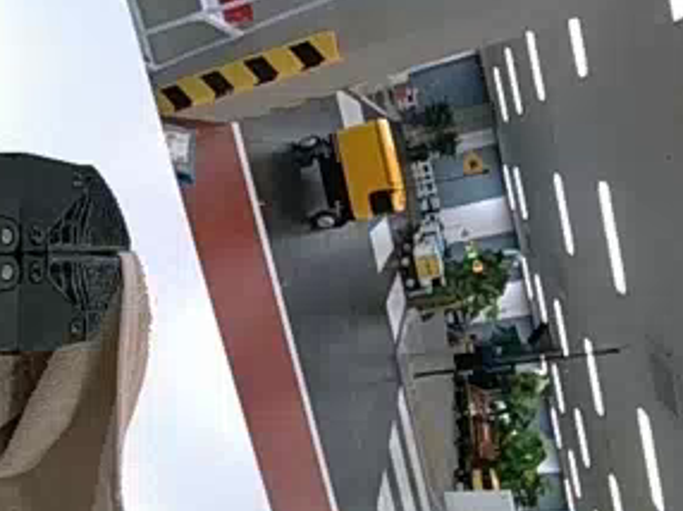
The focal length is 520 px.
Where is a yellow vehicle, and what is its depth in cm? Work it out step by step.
Pixel: (354, 154)
Opposite edges: (343, 130), (363, 219)
Size in the image = sqrt((363 - 343)^2 + (219 - 130)^2) = 91 px
Real size ≈ 70.0 cm
Depth = focal length * real size / size in the image = 520 * 70.0 / 91 = 400.0 cm
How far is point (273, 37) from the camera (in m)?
1.916
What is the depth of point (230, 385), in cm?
60.2
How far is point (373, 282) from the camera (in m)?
6.255
